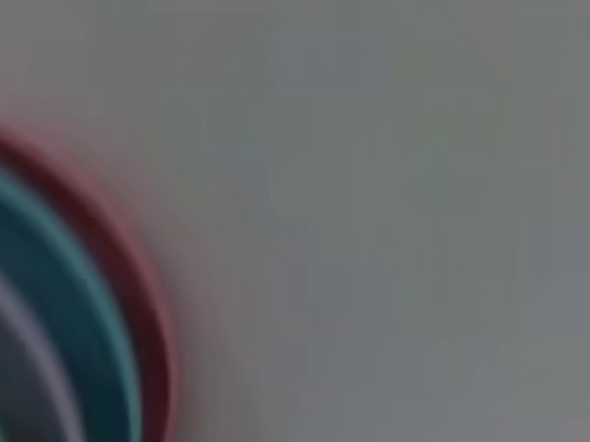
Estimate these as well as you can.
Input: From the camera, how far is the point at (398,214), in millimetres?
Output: It's 408 millimetres away.
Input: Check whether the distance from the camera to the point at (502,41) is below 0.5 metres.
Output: Yep
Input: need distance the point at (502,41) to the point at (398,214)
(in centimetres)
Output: approx 7.3 centimetres
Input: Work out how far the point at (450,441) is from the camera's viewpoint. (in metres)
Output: I'd estimate 0.436 metres.
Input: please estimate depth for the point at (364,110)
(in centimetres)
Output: Roughly 39.8 centimetres.
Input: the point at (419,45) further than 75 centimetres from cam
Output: Nope
